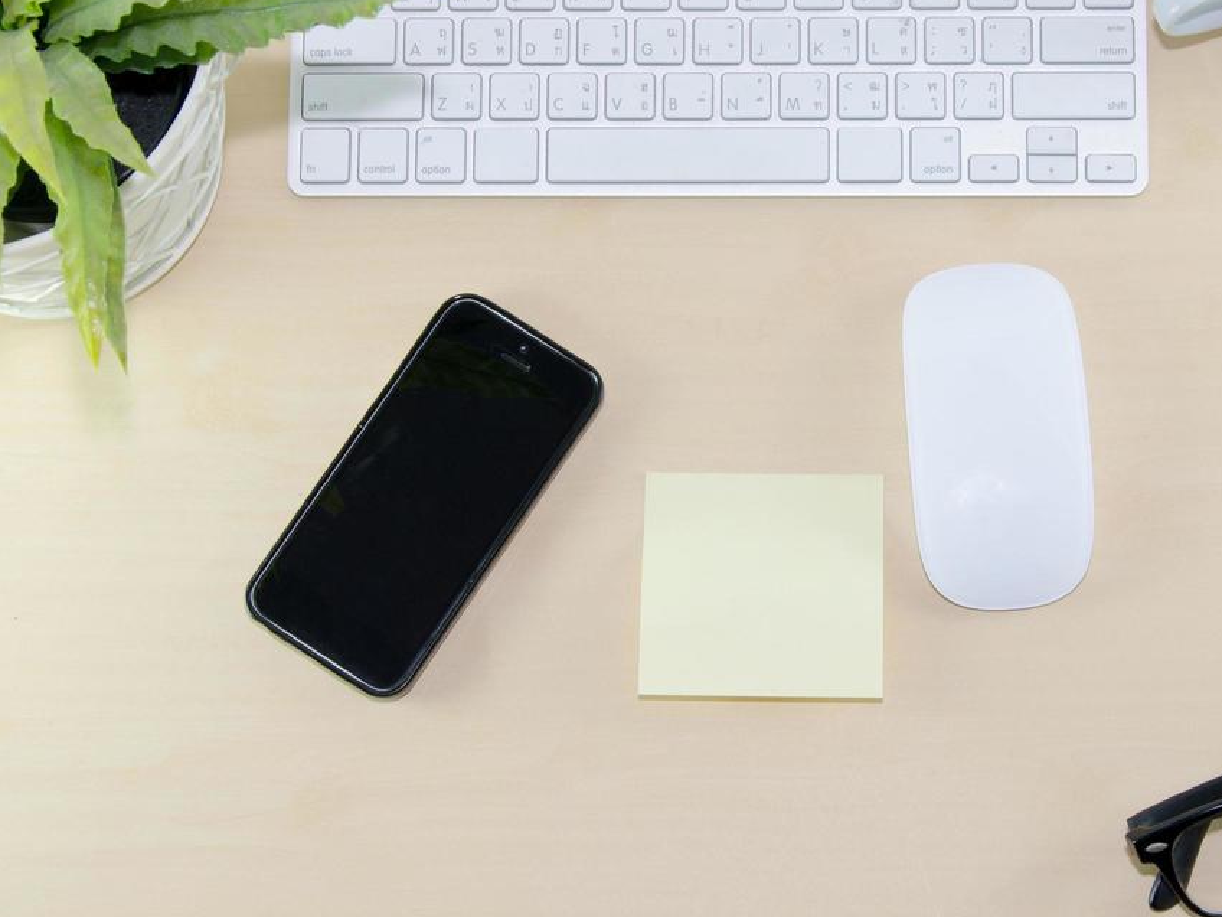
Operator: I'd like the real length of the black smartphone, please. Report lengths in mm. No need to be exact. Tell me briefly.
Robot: I'd say 127 millimeters.
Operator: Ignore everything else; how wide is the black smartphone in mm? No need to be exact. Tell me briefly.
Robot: roughly 60 millimeters
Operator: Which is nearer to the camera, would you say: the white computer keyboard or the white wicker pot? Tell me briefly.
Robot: I'd say the white wicker pot.
